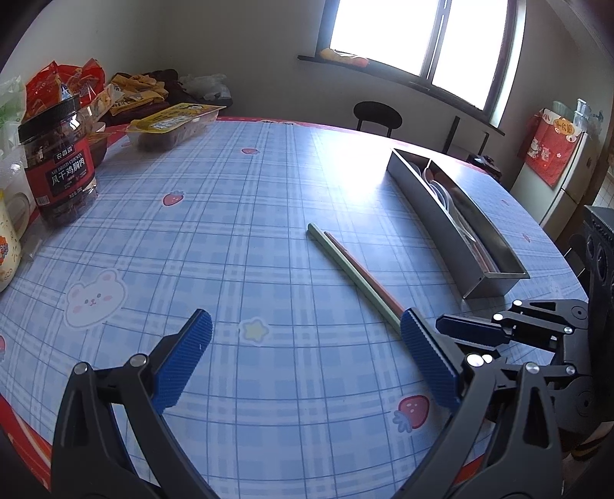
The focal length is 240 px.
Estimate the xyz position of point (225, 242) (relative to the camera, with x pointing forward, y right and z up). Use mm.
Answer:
(195, -71, 3)

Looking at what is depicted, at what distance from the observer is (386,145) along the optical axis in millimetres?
505

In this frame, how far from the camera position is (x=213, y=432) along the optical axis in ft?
0.297

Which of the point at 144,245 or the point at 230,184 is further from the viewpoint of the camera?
the point at 230,184

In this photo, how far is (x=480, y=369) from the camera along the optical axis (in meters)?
0.055

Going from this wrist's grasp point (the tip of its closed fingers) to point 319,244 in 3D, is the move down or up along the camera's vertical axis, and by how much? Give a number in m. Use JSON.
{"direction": "up", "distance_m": 0.036}

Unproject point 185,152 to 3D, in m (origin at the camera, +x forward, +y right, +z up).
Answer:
(0.318, -0.192, 0.149)

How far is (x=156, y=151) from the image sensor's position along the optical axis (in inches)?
12.20

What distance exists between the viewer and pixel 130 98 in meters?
0.514

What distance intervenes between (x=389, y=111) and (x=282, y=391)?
119.7cm

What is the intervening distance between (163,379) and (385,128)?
54.73 inches

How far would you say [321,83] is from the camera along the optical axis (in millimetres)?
1013

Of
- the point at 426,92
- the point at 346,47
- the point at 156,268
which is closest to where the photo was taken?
the point at 156,268

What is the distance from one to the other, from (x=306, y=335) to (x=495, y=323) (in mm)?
135

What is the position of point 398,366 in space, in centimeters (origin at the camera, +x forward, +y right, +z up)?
(13.8, 6.3, -8.2)

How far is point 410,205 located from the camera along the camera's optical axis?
0.302 meters

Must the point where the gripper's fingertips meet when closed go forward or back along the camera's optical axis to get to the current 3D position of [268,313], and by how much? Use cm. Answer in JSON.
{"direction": "forward", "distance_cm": 2.4}

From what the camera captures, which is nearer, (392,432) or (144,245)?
(392,432)

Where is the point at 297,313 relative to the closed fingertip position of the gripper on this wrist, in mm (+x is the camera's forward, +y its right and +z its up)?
(29, -6, -11)

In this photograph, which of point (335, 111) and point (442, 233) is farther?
point (335, 111)

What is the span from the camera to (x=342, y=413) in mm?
111

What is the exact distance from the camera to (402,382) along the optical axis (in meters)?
0.129

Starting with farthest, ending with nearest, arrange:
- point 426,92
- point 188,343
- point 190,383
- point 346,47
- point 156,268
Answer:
1. point 426,92
2. point 346,47
3. point 156,268
4. point 190,383
5. point 188,343

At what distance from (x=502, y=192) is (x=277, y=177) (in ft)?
2.141

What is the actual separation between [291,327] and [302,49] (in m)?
1.269

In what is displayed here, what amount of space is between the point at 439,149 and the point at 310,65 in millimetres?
986

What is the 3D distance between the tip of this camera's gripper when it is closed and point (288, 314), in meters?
0.032
